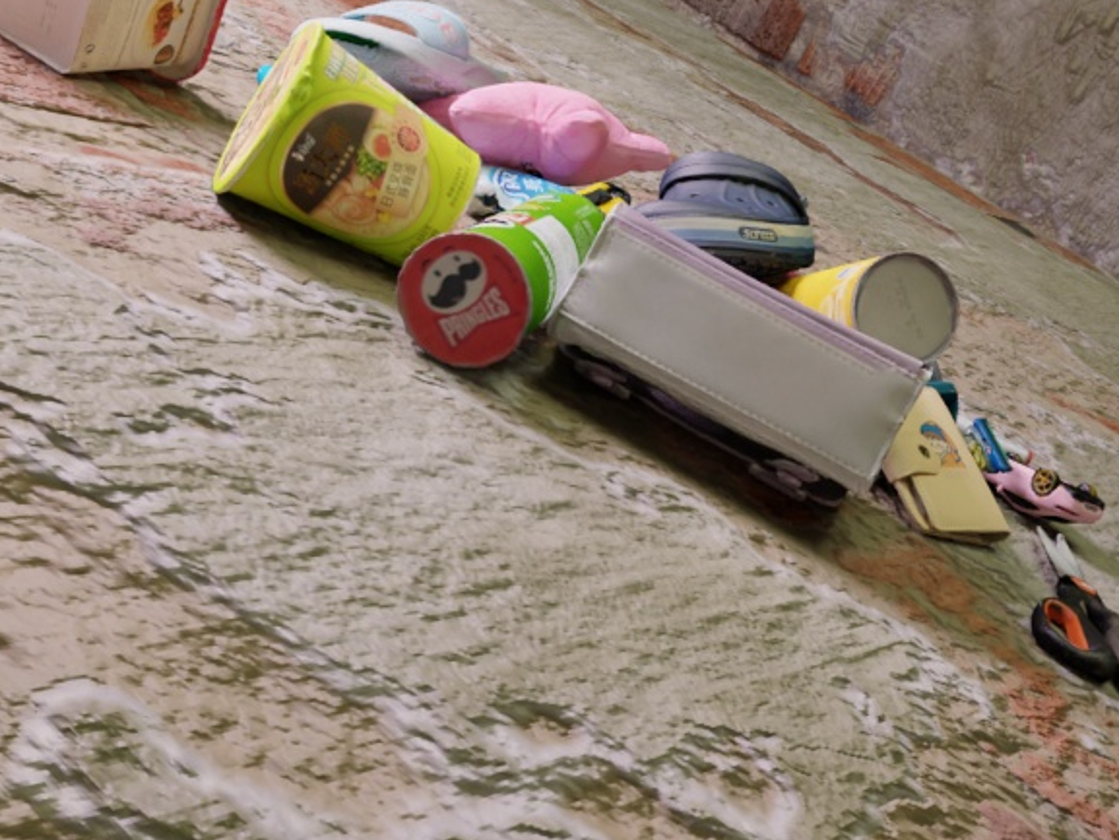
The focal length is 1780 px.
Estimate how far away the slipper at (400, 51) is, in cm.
139.4
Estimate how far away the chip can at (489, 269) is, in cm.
102.4
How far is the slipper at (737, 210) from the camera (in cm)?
120.2
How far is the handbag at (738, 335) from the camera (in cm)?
101.3
